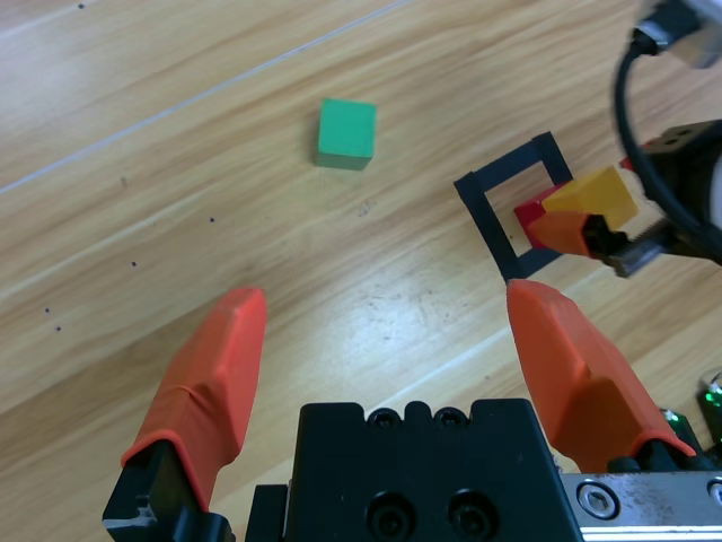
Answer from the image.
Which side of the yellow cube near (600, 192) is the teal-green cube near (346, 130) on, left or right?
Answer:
left
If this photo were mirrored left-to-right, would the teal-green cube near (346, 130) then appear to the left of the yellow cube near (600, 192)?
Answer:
no
